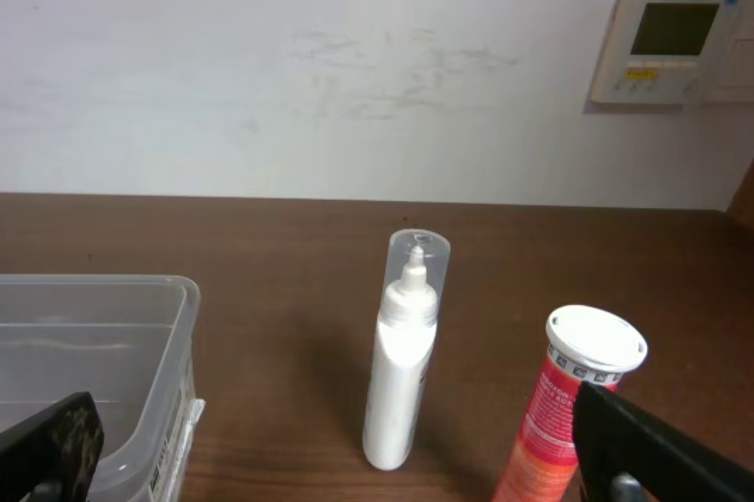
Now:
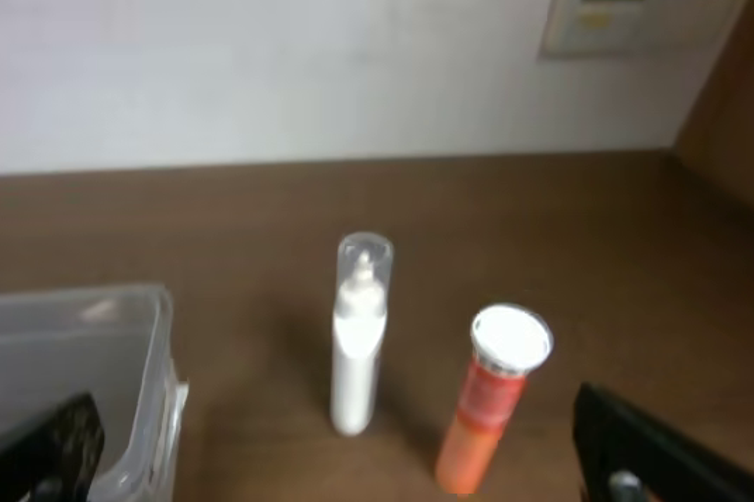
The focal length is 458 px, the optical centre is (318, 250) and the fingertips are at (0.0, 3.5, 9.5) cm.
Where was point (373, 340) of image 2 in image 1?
[421, 351]
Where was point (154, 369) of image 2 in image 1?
[170, 363]
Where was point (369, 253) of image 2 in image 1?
[424, 247]
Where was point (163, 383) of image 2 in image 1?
[180, 381]
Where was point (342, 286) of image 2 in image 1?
[389, 287]
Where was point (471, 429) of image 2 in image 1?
[540, 456]
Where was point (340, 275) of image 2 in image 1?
[387, 277]
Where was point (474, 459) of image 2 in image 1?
[544, 494]
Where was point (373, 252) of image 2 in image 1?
[429, 246]
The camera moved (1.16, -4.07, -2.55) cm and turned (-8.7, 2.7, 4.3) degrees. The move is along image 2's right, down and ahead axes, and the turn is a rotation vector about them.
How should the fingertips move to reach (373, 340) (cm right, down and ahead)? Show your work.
Same point in image 1: (421, 351)
Lens distortion: small
Corrected for the turn = (421, 351) rotated by (8.7, -2.7, -4.3) degrees = (401, 272)
Disparity in y = 272 - 340 = -68 px
Pixels from centre = 272 - 250 = 22 px
Depth = (focal length * move down - pixels from centre * move ahead) / disparity = (458 * (-4.07) - 22 * (-2.55)) / (-68) = (-1864.06 - (-56.1)) / (-68) = -1807.96 / (-68) = 26.6 cm
Right of the camera = (x - centre x) * depth / focal length = (373 - 318) * 26.6 / 458 = 3.2 cm
Down from the camera = (y - centre y) * depth / focal length = (340 - 250) * 26.6 / 458 = 5.2 cm
Offset = (right, down, depth) - fingertips = (3.2, 5.2, 26.6) - (0.0, 3.5, 9.5) = (3.2, 1.7, 17.1) cm
Between the fingers? no
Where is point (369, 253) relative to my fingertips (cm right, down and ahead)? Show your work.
Same point in image 1: (424, 247)
Lens distortion: small
Corrected for the turn = (424, 247) rotated by (8.7, -2.7, -4.3) degrees = (400, 170)
Disparity in y = 170 - 253 = -83 px
Pixels from centre = 170 - 250 = -80 px
Depth = (focal length * move down - pixels from centre * move ahead) / disparity = (458 * (-4.07) - (-80) * (-2.55)) / (-83) = (-1864.06 - 204) / (-83) = -2068.06 / (-83) = 24.9 cm
Right of the camera = (x - centre x) * depth / focal length = (369 - 318) * 24.9 / 458 = 2.8 cm
Down from the camera = (y - centre y) * depth / focal length = (253 - 250) * 24.9 / 458 = 0.2 cm
Offset = (right, down, depth) - fingertips = (2.8, 0.2, 24.9) - (0.0, 3.5, 9.5) = (2.8, -3.3, 15.4) cm
Between the fingers? no
